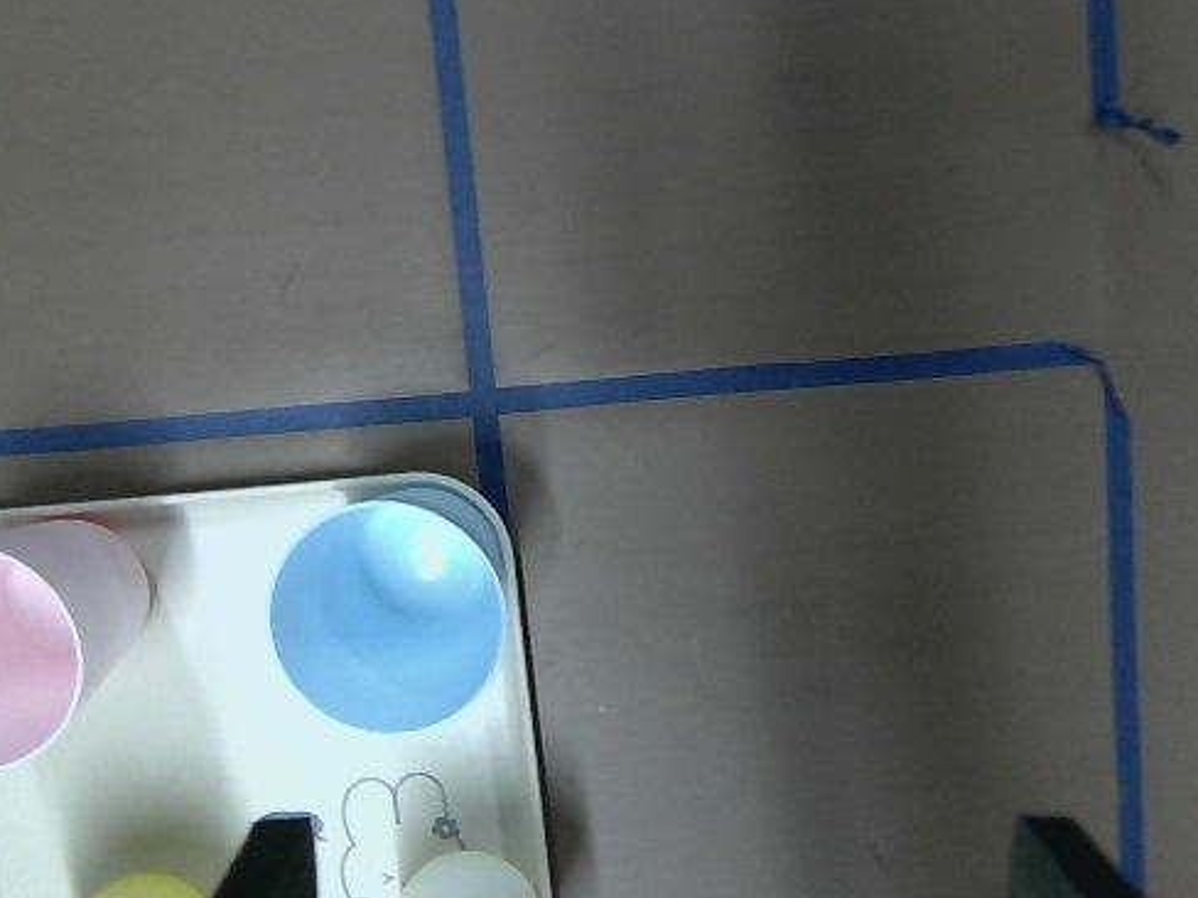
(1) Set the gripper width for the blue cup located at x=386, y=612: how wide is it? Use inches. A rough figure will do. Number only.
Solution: 3
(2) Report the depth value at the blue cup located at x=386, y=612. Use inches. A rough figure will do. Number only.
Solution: 17
